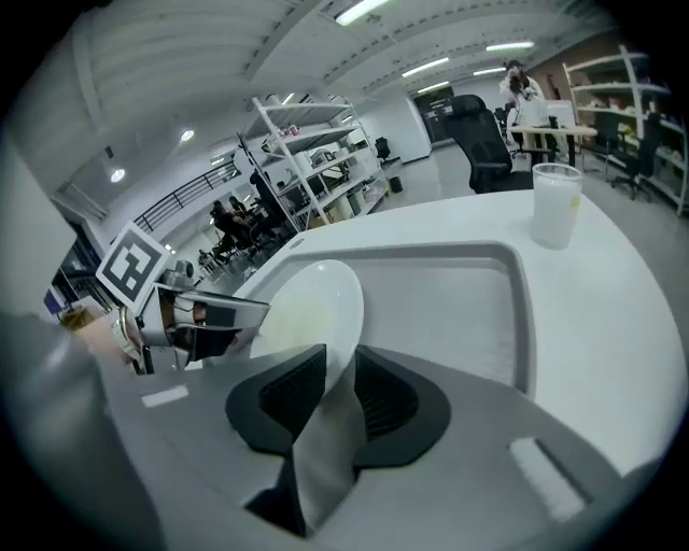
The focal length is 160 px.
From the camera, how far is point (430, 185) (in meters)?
2.47

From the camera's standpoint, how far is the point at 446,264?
134 millimetres

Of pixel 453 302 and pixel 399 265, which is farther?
pixel 399 265

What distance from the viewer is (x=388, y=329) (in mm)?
122

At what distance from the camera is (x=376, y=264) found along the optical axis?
18.9 centimetres

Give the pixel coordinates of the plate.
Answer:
(313, 307)

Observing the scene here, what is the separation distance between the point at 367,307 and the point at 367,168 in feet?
8.82

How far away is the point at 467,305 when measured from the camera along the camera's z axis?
0.10 metres

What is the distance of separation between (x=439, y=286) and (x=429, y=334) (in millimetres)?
42

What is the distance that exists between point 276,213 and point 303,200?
1.796 feet

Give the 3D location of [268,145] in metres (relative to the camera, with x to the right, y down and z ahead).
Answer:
(-0.801, -1.301, 1.360)

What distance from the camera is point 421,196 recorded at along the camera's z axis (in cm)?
228.2

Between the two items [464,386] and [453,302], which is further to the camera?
[453,302]

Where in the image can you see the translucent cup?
(556, 205)

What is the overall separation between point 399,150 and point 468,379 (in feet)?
20.64

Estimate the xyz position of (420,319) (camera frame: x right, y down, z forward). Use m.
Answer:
(0.056, 0.037, 0.113)

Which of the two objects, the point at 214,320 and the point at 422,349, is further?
the point at 214,320

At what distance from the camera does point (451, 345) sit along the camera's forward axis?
0.09 m

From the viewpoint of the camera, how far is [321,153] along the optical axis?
172.3 cm
